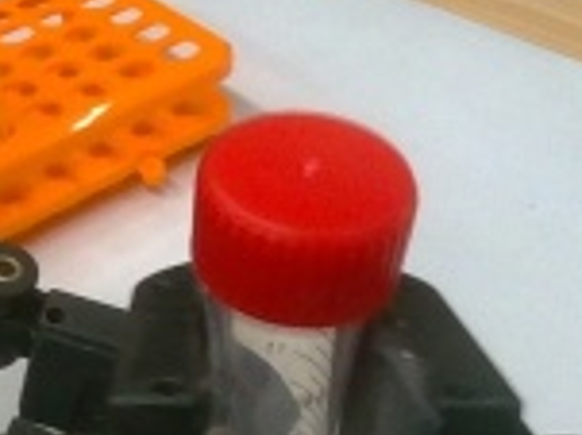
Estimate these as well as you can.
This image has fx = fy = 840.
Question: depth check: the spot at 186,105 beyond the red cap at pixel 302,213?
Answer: yes

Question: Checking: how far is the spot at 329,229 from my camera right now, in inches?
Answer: The estimated depth of the spot at 329,229 from the camera is 3.0 inches.

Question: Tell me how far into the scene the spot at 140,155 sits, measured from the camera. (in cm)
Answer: Relative to the camera, the spot at 140,155 sits at a depth of 35.4 centimetres.

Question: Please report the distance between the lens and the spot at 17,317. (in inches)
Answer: The camera sees the spot at 17,317 at a depth of 4.8 inches.

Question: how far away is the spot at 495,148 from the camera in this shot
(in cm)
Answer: The spot at 495,148 lies at roughly 38.1 centimetres from the camera.

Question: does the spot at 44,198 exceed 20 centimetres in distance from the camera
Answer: yes

